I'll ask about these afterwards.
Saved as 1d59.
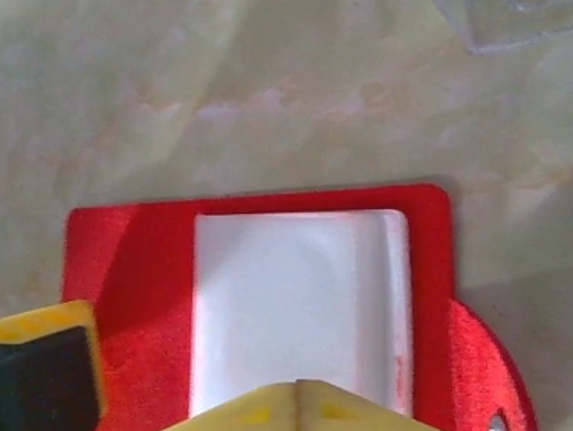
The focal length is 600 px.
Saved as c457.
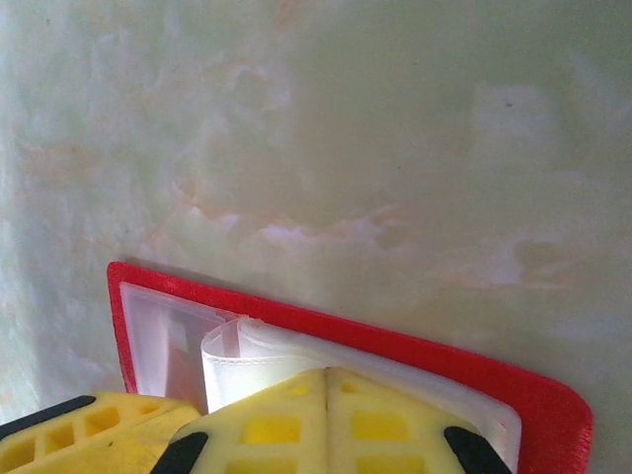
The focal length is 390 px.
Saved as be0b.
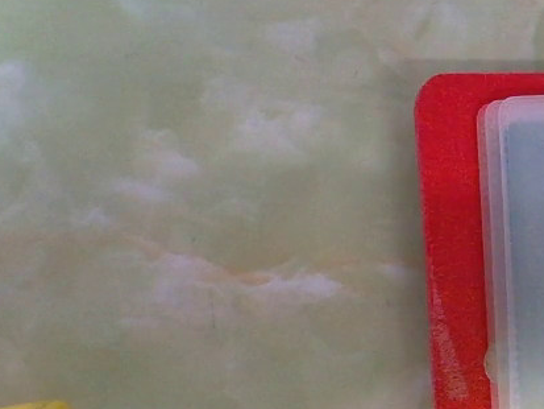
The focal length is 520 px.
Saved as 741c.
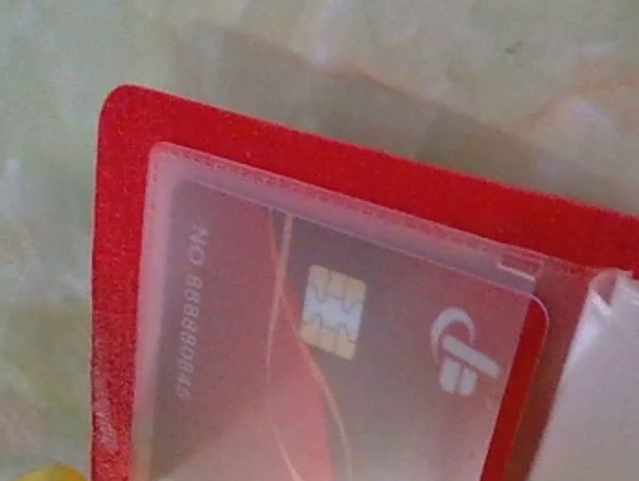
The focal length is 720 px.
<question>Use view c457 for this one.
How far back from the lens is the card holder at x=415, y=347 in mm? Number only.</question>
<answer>87</answer>
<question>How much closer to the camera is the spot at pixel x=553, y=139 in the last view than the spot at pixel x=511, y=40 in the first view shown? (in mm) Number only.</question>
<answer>66</answer>
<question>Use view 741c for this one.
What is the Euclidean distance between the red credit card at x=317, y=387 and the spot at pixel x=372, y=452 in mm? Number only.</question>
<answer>11</answer>
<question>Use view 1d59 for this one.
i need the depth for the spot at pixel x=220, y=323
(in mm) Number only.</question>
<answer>188</answer>
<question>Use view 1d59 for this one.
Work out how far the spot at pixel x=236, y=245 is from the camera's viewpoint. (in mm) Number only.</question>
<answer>187</answer>
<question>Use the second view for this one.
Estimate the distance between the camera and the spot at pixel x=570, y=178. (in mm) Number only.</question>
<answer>65</answer>
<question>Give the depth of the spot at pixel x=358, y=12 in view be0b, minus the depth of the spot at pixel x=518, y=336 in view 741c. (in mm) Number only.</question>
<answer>26</answer>
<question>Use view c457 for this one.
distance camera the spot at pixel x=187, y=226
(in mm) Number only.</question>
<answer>125</answer>
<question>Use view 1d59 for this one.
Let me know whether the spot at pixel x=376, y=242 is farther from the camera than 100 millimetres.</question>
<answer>yes</answer>
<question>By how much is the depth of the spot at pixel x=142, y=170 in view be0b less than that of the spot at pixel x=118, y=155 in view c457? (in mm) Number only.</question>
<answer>40</answer>
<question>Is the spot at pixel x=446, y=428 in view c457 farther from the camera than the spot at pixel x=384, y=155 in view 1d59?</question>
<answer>no</answer>
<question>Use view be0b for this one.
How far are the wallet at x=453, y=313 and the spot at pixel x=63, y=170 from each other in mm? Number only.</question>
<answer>78</answer>
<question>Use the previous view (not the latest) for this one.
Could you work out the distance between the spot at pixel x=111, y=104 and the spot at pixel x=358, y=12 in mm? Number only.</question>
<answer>51</answer>
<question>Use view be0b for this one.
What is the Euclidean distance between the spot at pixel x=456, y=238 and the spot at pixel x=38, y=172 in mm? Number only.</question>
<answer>79</answer>
